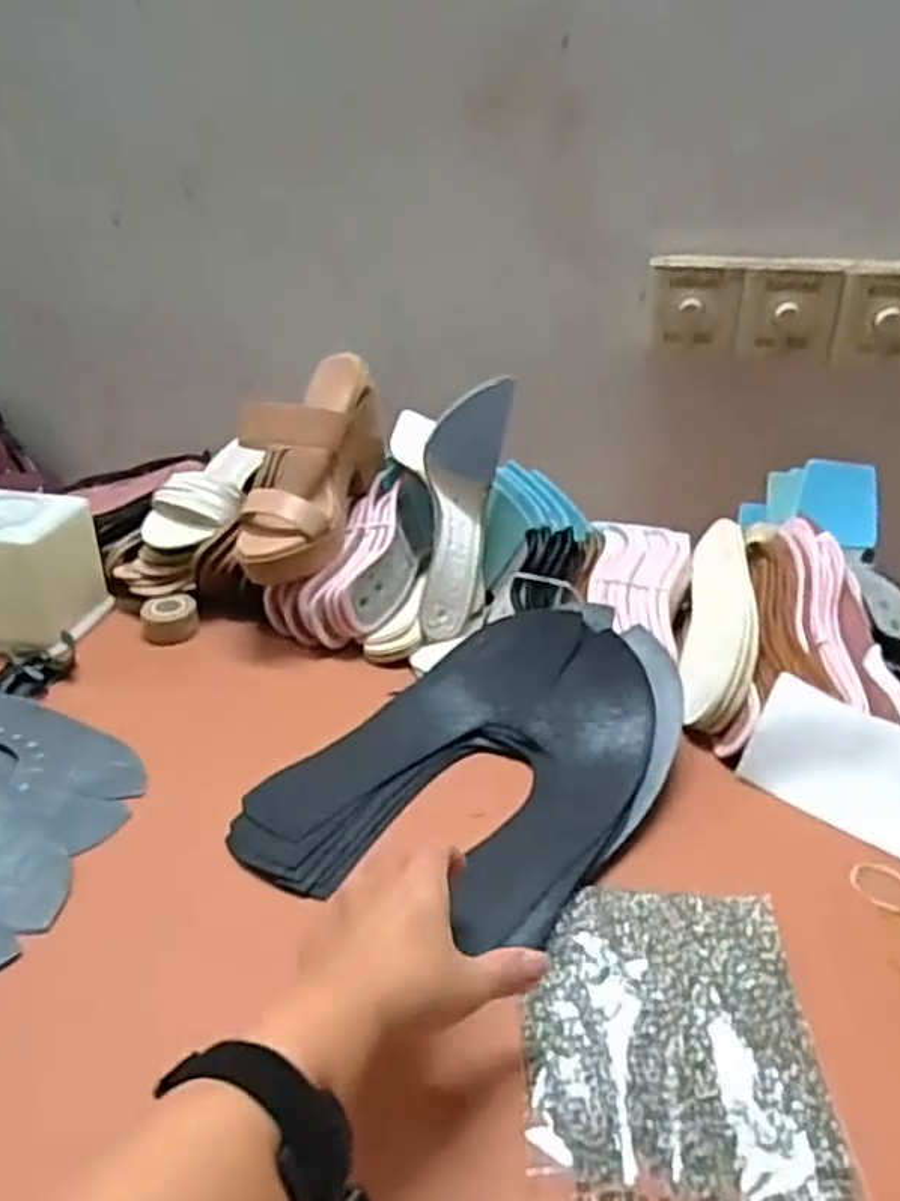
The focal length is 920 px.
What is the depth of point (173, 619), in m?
0.790
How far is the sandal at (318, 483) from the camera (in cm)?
81.4
